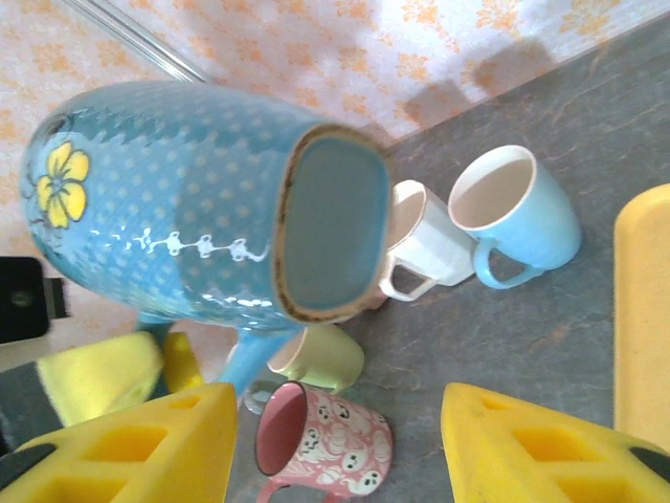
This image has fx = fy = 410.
| vertical TCP jog to the pink ghost mug seen at column 335, row 445 in wrist frame | Down: 250 mm |
| lateral gap from the fingertips to the light blue mug seen at column 518, row 210 | Right: 136 mm |
| nearest to gripper (the green mug seen at column 330, row 356 | the white mug seen at column 424, row 246) | The white mug |
| the light blue mug seen at column 518, row 210 forward separation from the fingertips along the approach axis | 223 mm |
| the pink ghost mug seen at column 335, row 445 lateral position vs fingertips | Left: 4 mm |
